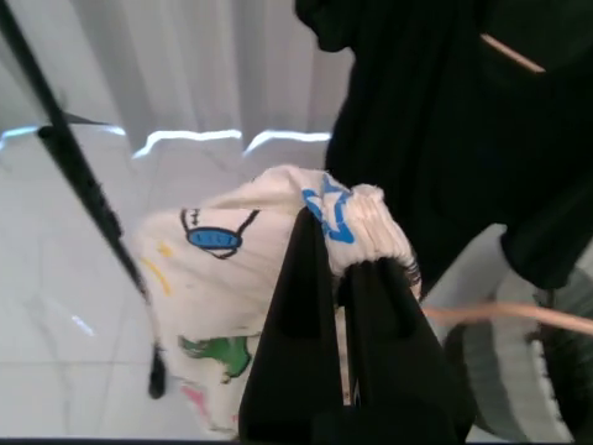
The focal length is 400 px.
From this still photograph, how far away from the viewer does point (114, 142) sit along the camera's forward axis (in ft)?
5.035

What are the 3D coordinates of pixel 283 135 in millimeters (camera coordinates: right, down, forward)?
(-50, -349, 1616)

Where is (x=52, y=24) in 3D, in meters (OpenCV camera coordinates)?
(-0.742, -0.605, 1.212)

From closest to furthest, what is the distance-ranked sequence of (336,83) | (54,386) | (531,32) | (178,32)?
(531,32), (54,386), (178,32), (336,83)

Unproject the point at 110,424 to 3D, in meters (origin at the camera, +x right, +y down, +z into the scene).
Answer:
(-0.474, 0.517, 1.016)

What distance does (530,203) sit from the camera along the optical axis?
48.4 centimetres

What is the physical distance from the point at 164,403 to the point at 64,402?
25.8 centimetres

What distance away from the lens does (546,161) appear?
0.447 m

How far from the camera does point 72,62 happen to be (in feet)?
4.411

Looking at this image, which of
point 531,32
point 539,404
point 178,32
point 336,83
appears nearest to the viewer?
point 531,32

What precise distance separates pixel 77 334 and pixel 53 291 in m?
0.167

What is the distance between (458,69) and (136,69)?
118.6 centimetres

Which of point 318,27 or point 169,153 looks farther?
point 169,153

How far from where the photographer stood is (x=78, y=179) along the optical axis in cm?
62.0

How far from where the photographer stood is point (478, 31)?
1.463 ft

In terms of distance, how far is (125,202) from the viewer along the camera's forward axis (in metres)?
1.396

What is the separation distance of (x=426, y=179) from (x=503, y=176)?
0.126m

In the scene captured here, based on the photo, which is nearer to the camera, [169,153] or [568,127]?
[568,127]

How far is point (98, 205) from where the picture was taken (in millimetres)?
689

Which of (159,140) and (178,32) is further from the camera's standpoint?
(159,140)

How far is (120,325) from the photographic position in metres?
1.154

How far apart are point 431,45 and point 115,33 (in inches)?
42.49

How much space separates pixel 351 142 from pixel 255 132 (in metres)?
0.920
